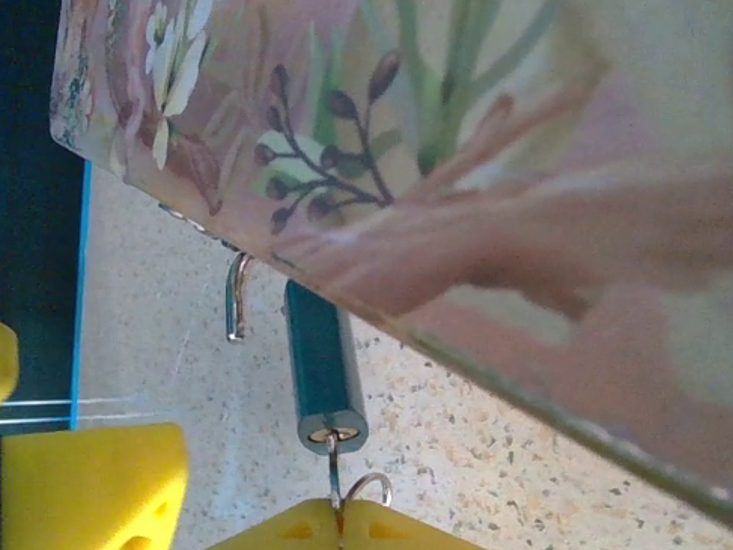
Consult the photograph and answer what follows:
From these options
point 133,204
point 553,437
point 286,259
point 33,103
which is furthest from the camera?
point 33,103

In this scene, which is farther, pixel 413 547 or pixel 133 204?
pixel 133 204

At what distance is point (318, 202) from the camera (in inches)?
2.41

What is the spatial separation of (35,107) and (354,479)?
572 mm

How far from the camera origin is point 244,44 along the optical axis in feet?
0.258

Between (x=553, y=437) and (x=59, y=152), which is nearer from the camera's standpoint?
(x=553, y=437)

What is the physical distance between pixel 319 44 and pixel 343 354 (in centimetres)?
5.4

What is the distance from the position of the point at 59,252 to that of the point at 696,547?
24.82 inches

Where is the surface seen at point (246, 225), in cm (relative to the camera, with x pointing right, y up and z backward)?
(-1.5, 0.6, -7.4)

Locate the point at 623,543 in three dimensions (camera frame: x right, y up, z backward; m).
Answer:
(0.052, -0.054, -0.118)

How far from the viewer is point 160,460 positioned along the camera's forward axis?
143 mm

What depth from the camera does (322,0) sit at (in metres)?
0.064

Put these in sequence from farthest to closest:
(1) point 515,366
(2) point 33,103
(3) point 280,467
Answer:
(2) point 33,103 → (3) point 280,467 → (1) point 515,366

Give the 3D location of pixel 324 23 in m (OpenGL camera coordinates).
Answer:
(-0.004, 0.026, -0.063)

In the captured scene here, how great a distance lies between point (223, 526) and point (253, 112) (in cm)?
24.0

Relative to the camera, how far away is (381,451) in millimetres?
181

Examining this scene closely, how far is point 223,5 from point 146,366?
12.78 inches

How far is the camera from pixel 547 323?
0.037 meters

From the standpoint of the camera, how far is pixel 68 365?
606 millimetres

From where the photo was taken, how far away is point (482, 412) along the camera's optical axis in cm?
15.1

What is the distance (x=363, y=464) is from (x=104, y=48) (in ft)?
0.455

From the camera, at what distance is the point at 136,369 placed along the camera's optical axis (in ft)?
1.274
